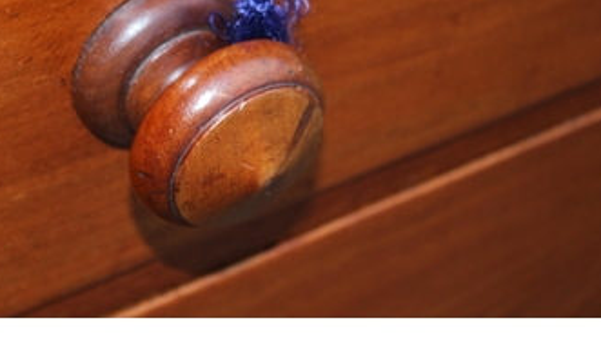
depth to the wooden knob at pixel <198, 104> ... 380 mm
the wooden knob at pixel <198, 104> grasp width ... 42 mm
